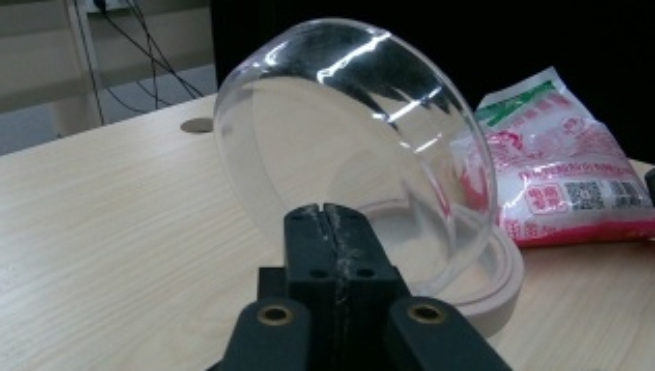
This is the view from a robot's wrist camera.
Prompt: What's the camera depth reading for the point at <21, 21>?
Response: Estimated at 136.2 centimeters.

Prompt: Estimate the distance between the camera and the point at <112, 27>.
Response: It's roughly 157.3 centimeters from the lens.

Prompt: Please report the distance between the lens and the point at <154, 119>.
Response: 53.7 centimeters from the camera.

Prompt: How far away from the viewer does the point at <537, 179> sit?
Response: 33.7 centimeters.

